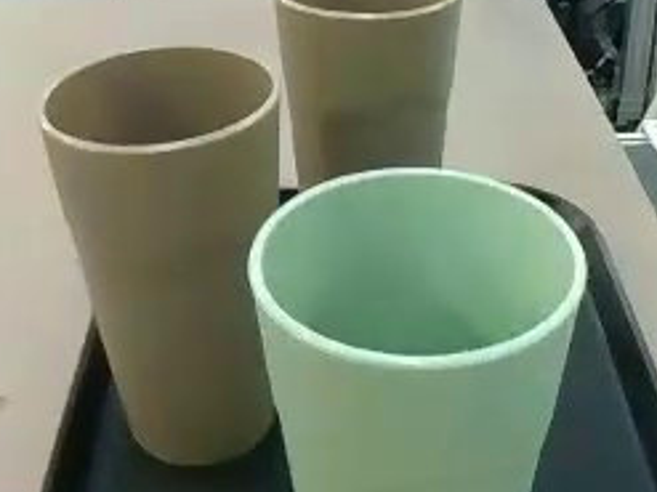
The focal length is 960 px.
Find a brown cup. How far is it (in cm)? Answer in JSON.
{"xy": [168, 222], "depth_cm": 31.2}
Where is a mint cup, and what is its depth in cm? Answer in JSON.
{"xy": [416, 293], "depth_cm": 30.0}
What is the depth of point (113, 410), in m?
0.414
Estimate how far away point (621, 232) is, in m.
0.547
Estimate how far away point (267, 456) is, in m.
0.396
